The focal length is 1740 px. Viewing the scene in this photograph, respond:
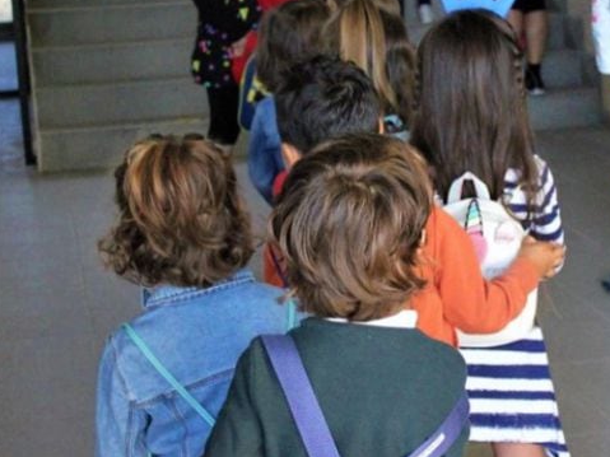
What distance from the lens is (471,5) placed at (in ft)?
11.7

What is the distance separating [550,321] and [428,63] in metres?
2.58

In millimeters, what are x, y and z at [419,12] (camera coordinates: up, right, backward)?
(1258, 664, -10031)

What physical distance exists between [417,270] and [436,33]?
1014 millimetres

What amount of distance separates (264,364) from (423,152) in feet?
3.56

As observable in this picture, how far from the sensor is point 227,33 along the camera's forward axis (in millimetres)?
6523

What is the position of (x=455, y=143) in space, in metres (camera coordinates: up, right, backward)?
(0.16, 0.29, -3.30)

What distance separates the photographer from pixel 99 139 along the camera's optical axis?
912 cm

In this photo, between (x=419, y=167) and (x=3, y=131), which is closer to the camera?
(x=419, y=167)

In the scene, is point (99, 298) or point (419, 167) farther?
point (99, 298)

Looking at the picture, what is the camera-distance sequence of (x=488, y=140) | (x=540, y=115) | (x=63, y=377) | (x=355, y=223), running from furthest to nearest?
(x=540, y=115) → (x=63, y=377) → (x=488, y=140) → (x=355, y=223)

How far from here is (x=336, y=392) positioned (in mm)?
2361

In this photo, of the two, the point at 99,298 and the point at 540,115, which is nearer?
the point at 99,298

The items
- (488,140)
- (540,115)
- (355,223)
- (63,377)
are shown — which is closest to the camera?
(355,223)

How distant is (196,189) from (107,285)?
403cm

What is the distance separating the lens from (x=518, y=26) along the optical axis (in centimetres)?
940

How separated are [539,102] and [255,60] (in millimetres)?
4964

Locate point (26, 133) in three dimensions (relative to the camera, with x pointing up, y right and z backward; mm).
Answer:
(519, -1506, -9491)

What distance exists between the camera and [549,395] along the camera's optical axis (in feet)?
10.5

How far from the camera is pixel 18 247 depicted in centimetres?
743

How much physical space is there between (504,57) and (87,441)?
2.12 m

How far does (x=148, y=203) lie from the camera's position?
8.86 feet

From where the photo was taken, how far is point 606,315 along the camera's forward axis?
5793mm
